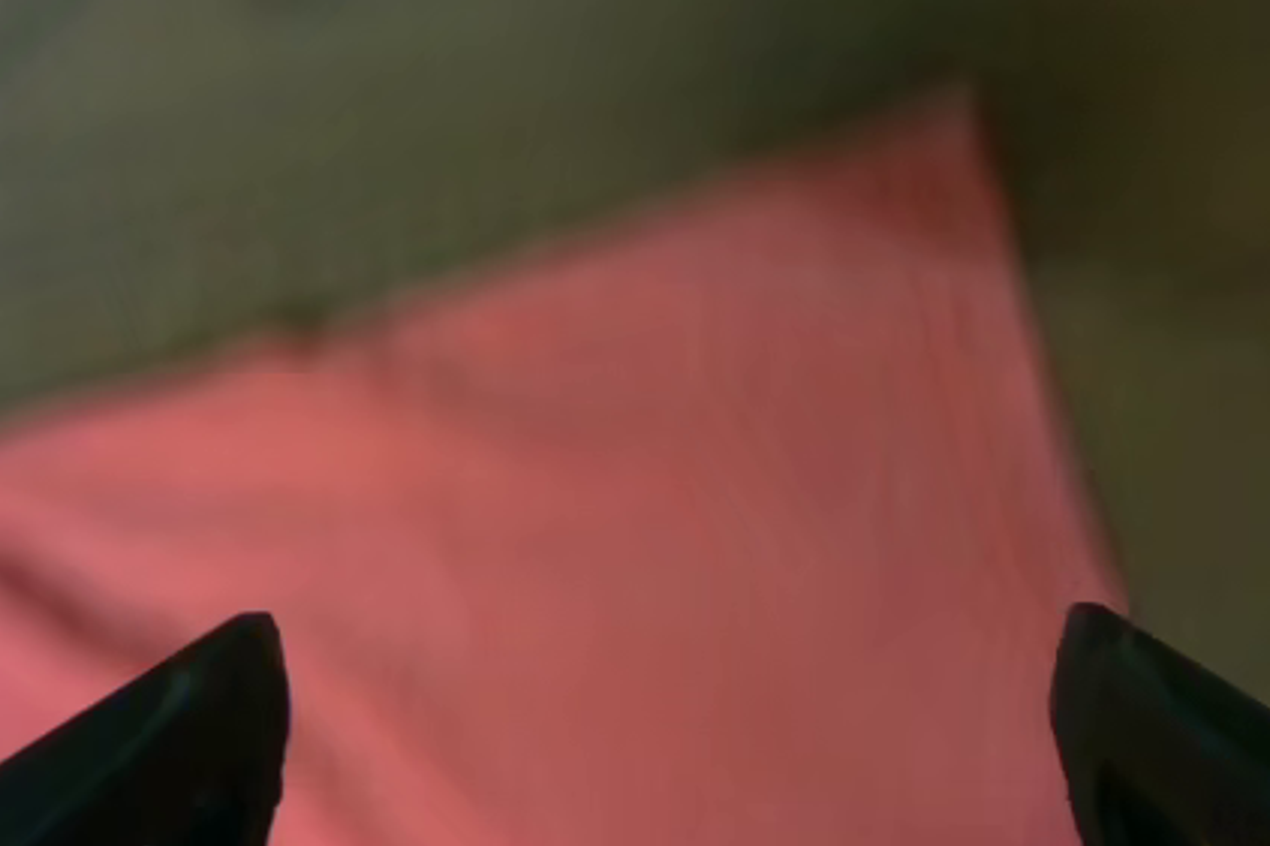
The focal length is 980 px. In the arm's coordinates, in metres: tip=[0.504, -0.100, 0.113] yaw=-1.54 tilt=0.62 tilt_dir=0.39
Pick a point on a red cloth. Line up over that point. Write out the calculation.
Red cloth: at (642, 516)
Going straight down, the gripper lands at: (799, 574)
Gap right in the image ≈ -0.035 m
Gap up in the image ≈ 0.012 m
Image right, in the arm's axes = (cos(yaw), sin(yaw)) = (cos(-1.54), sin(-1.54)) = (0.031, -1.000)
Image up, in the arm's axes = (-sin(yaw), cos(yaw)) = (1.000, 0.031)
Move = gap right × image right + gap up × image up = -0.035 × (0.031, -1.000) + 0.012 × (1.000, 0.031) = (0.011, 0.035) m
Target = tip + move = (0.504, -0.100) + (0.011, 0.035) = (0.515, -0.065) m
Length of the move = √(0.011² + 0.035²) = 0.037 m
Already lined up (within 0.02 m)? 0.037 ≥ 0.02, so no
